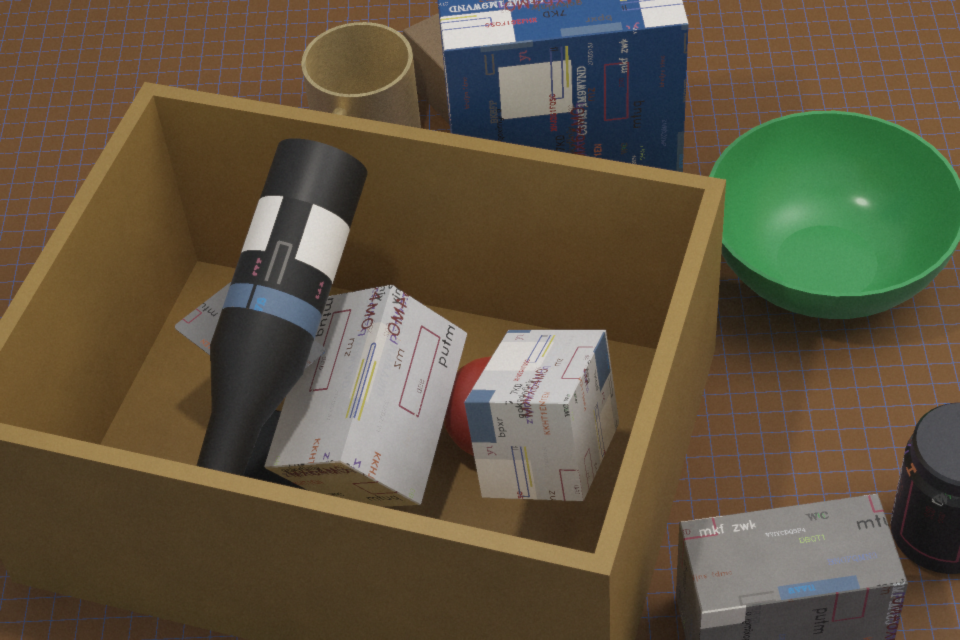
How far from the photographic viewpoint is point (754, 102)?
1413 mm

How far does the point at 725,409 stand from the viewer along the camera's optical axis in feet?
4.005

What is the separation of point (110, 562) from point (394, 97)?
1.389ft

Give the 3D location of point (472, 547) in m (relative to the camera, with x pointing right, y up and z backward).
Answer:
(-0.004, -0.122, -0.962)

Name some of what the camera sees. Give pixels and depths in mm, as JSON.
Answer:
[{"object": "bowl", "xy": [837, 213], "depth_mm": 1322}]

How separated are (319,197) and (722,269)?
1.113ft

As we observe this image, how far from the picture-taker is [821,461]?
3.899 ft

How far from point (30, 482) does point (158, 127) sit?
288 millimetres

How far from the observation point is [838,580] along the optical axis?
1.031 meters

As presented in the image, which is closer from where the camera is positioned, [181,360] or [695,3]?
[181,360]

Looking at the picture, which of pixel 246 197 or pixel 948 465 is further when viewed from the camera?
pixel 246 197

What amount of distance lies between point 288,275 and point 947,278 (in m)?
0.491

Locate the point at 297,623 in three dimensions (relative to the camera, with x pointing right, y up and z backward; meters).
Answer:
(-0.111, -0.185, -1.090)

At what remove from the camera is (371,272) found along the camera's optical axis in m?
1.283

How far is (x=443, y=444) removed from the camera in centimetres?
121.2

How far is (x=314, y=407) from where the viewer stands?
44.54 inches

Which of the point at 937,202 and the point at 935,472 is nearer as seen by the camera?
the point at 935,472

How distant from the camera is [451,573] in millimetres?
990
